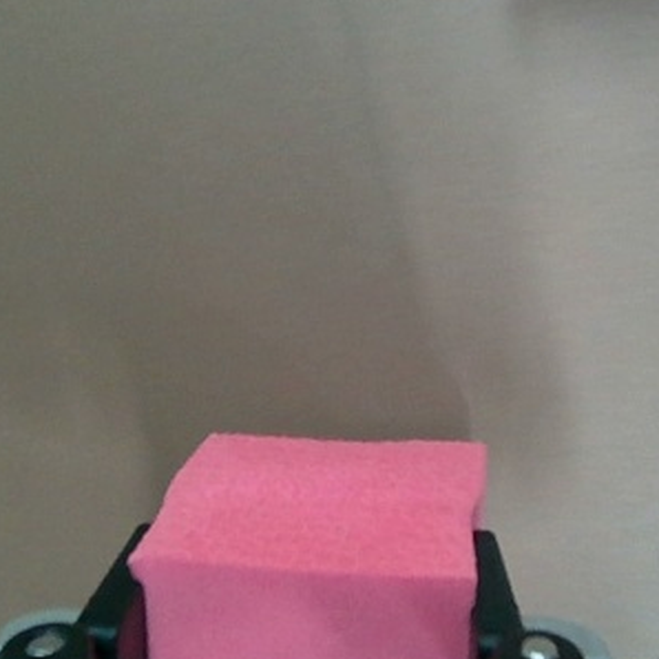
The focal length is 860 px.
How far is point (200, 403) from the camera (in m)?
0.201
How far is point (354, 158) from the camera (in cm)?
19.6
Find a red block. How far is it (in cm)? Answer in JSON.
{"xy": [301, 611], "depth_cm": 12.7}
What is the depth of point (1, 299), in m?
0.211
